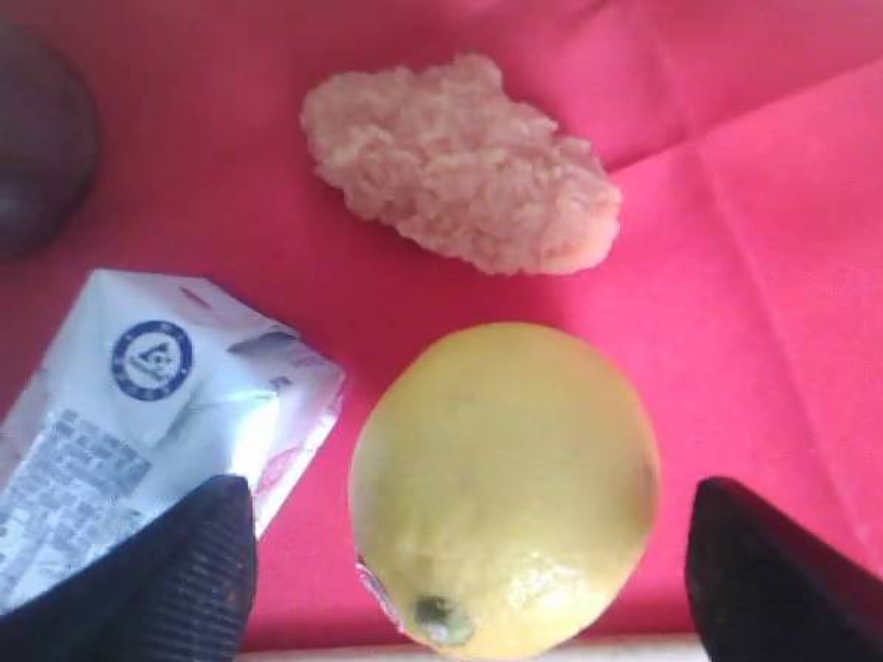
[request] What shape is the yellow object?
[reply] Roughly round
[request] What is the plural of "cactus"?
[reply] Cacti or cactuses
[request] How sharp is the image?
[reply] Somewhat soft and blurry
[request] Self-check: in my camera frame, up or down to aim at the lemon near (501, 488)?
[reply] up
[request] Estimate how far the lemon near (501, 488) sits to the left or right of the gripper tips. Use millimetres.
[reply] right 3 mm
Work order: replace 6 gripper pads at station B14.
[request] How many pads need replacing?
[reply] The work order calls for 6 gripper pads.
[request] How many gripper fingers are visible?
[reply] Two gripper fingers are visible.
